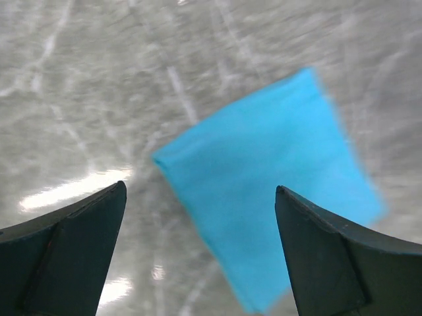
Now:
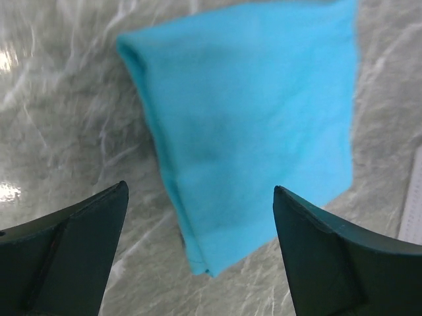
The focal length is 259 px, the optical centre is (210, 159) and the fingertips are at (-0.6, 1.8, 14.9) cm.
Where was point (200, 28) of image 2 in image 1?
[199, 132]
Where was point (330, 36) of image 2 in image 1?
[300, 100]
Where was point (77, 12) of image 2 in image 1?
[127, 149]
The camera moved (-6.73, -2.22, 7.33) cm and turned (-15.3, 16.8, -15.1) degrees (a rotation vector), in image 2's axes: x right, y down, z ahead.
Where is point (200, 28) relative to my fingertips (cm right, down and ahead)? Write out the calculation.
In image 1: (199, 132)
Lens distortion: small
With the camera's turn undone = (199, 132) rotated by (15.3, -16.8, 15.1) degrees = (135, 42)
Disparity in x = 135 - 200 = -65 px
Pixels from centre = 135 - 210 = -75 px
Depth = (focal length × move right - pixels from centre × move ahead) / disparity = (259 × (-6.73) - (-75) × 7.33) / (-65) = (-1743.07 - (-549.75)) / (-65) = -1193.32 / (-65) = 18.4 cm
Right of the camera = (x - centre x) × depth / focal length = (200 - 210) × 18.4 / 259 = -0.7 cm
Down from the camera = (y - centre y) × depth / focal length = (28 - 159) × 18.4 / 259 = -9.3 cm
Offset = (right, down, depth) - fingertips = (-0.7, -9.3, 18.4) - (-0.6, 1.8, 14.9) = (-0.1, -11.1, 3.5) cm
Between the fingers? no
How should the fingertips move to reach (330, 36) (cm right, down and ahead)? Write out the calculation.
In image 1: (300, 100)
Lens distortion: small
With the camera's turn undone = (300, 100) rotated by (15.3, -16.8, 15.1) degrees = (247, 45)
Disparity in x = 247 - 330 = -83 px
Pixels from centre = 247 - 210 = 37 px
Depth = (focal length × move right - pixels from centre × move ahead) / disparity = (259 × (-6.73) - 37 × 7.33) / (-83) = (-1743.07 - 271.21) / (-83) = -2014.28 / (-83) = 24.3 cm
Right of the camera ≈ 11.4 cm
Down from the camera ≈ -11.7 cm
Offset = (right, down, depth) - fingertips = (11.4, -11.7, 24.3) - (-0.6, 1.8, 14.9) = (12.0, -13.5, 9.4) cm
Between the fingers? no
